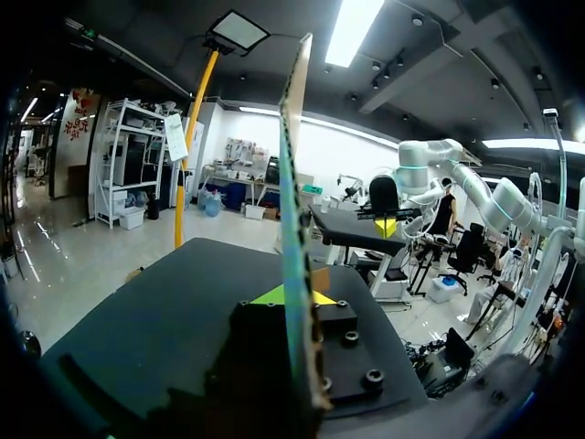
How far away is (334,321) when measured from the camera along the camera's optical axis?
0.067 m

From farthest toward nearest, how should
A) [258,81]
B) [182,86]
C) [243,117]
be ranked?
[243,117], [258,81], [182,86]

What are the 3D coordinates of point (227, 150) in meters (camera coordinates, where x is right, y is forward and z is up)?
(-1.780, 4.722, 1.704)

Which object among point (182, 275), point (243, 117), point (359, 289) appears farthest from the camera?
point (243, 117)

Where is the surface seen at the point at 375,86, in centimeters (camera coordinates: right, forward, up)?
(154.2, 284.4, 243.8)

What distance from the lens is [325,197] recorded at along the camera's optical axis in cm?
471.7

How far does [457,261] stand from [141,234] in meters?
4.805

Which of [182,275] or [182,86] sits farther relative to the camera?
[182,86]

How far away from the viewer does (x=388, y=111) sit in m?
4.051

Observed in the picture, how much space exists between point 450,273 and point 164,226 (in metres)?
5.194

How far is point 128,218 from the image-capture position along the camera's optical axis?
6.365 ft

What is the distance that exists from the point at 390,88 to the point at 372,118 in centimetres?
168.7

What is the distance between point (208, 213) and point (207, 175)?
128.7 cm

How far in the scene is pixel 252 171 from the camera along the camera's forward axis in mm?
4744

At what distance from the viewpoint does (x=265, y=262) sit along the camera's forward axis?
658mm

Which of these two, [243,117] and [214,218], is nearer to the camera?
[214,218]

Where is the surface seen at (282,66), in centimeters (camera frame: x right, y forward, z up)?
(-23.7, 318.8, 312.4)

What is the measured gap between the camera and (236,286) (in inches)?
18.67

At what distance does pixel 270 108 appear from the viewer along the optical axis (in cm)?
429.7

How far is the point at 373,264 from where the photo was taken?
2.067m

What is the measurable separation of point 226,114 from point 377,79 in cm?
392.6

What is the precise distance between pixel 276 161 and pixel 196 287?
13.765 ft

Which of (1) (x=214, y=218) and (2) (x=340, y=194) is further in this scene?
(2) (x=340, y=194)
